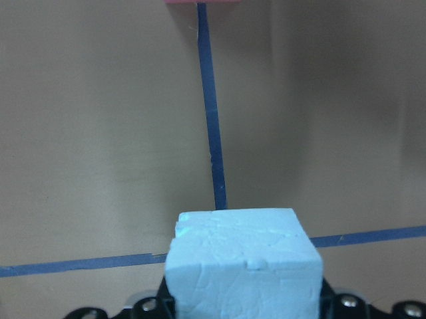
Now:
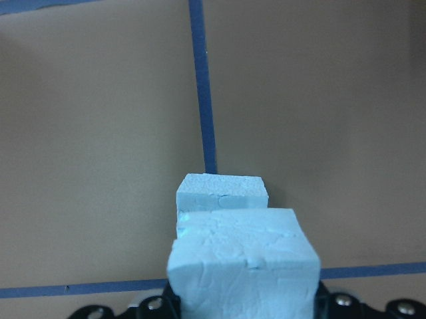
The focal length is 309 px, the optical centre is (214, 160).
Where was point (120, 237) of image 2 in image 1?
[406, 181]
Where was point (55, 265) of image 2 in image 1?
[333, 213]
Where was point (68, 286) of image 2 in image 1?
[343, 236]
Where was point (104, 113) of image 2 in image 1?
[408, 52]
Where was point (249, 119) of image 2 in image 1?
out of view
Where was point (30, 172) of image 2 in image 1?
[322, 114]
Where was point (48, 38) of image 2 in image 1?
out of view
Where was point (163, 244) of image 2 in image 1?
out of view
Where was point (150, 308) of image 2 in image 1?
on the gripper
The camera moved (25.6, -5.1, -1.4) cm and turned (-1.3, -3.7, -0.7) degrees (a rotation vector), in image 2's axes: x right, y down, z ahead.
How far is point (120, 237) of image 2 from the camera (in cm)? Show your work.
In image 1: (406, 181)
Lens distortion: small
Corrected for the turn = (406, 181) rotated by (1.3, 3.7, 0.7) degrees = (434, 177)
Parallax in x = 434 - 120 = 314 px
Pixels from centre = 434 - 214 = 220 px
Depth = (focal length · move right - pixels from centre · move ahead) / parallax = (309 · 25.6 - 220 · (-1.4)) / 314 = (7910.4 - (-308)) / 314 = 8218.4 / 314 = 26.2 cm
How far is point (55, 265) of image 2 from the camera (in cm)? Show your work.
In image 1: (333, 213)
Lens distortion: small
Corrected for the turn = (333, 213) rotated by (1.3, 3.7, 0.7) degrees = (355, 209)
Parallax in x = 355 - 55 = 300 px
Pixels from centre = 355 - 214 = 141 px
Depth = (focal length · move right - pixels from centre · move ahead) / parallax = (309 · 25.6 - 141 · (-1.4)) / 300 = (7910.4 - (-197.4)) / 300 = 8107.8 / 300 = 27.0 cm
